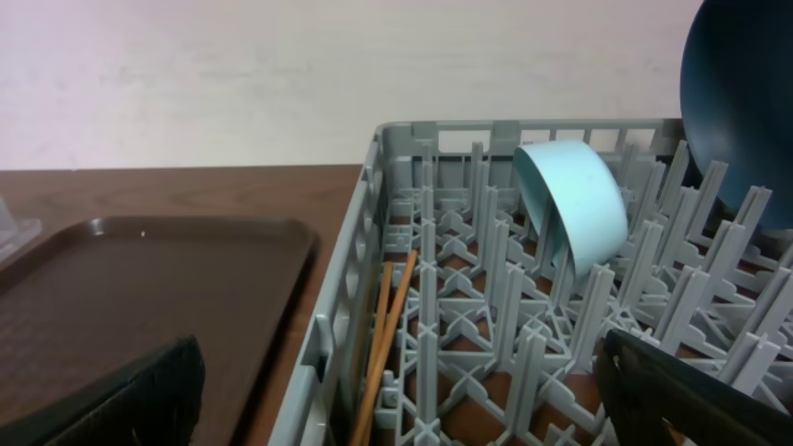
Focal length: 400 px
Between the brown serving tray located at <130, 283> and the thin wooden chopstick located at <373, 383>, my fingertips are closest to the thin wooden chopstick.
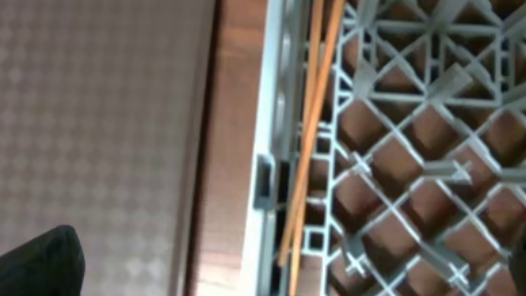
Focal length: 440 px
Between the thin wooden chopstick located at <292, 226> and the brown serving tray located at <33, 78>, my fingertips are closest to the thin wooden chopstick.
